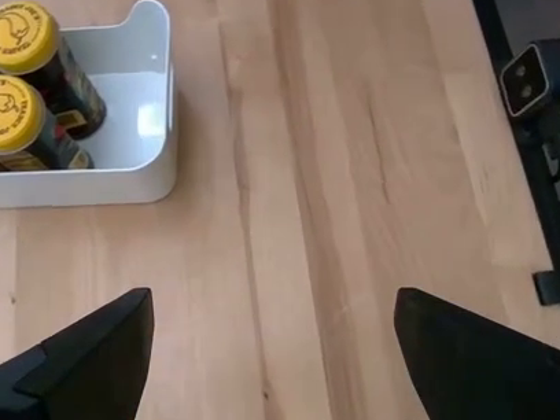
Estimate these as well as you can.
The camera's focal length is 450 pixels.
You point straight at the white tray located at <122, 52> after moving 10.3cm left and 7.4cm up.
